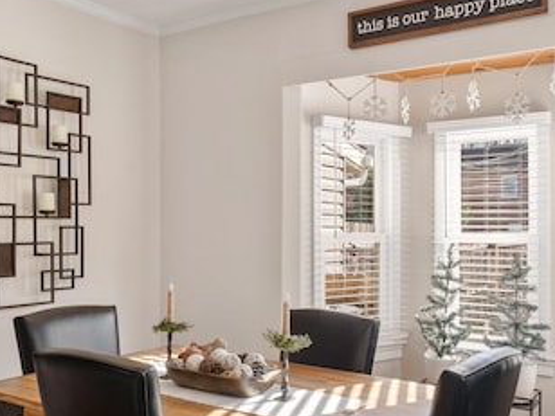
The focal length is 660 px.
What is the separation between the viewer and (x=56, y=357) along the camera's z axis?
180 centimetres

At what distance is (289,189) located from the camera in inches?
148

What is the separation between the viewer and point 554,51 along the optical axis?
3237mm

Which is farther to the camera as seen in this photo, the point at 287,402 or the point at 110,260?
the point at 110,260

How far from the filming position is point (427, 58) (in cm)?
322

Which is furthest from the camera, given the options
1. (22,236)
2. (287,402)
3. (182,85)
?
(182,85)

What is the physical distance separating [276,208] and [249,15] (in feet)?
3.70

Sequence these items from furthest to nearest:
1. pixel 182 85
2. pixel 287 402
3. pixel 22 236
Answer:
pixel 182 85
pixel 22 236
pixel 287 402

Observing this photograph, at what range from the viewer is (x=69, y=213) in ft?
12.2

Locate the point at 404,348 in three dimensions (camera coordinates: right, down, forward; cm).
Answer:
(81, 89, 408)

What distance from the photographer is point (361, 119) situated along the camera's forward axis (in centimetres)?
408

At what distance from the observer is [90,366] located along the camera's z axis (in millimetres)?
1722

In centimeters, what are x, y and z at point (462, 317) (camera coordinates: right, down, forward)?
(112, 67, 390)

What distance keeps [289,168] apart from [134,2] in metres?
1.29

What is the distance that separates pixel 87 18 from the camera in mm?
3911

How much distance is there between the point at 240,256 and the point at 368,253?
0.82 meters

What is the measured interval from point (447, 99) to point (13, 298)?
2.41 meters

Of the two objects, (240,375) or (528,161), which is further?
(528,161)

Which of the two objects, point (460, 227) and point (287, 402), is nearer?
point (287, 402)

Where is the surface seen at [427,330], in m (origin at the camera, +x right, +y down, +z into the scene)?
(0.88, 0.71, 3.74)

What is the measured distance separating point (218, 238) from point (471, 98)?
5.59 ft

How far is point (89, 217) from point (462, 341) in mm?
2294

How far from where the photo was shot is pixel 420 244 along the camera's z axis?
4094mm
